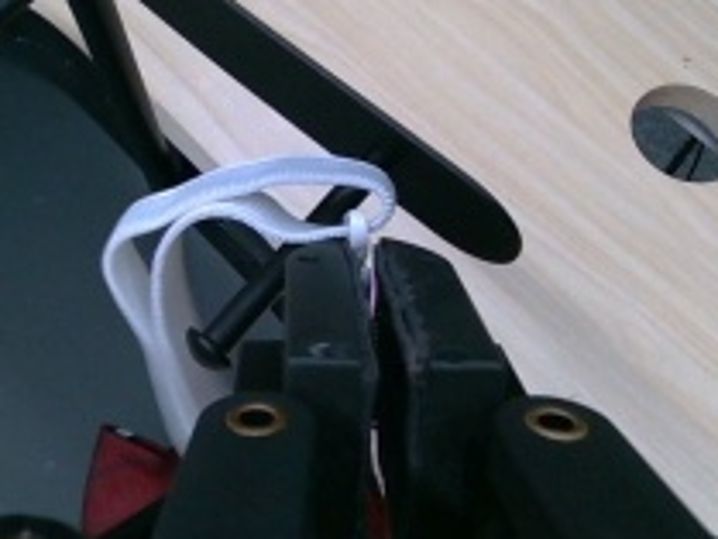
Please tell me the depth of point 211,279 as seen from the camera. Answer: 29.2cm
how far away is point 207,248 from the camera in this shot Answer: 29.6cm
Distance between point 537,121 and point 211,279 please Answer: 15.8cm
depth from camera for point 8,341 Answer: 27.8cm
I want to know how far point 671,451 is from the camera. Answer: 28.9cm
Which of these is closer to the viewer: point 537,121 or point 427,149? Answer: point 427,149
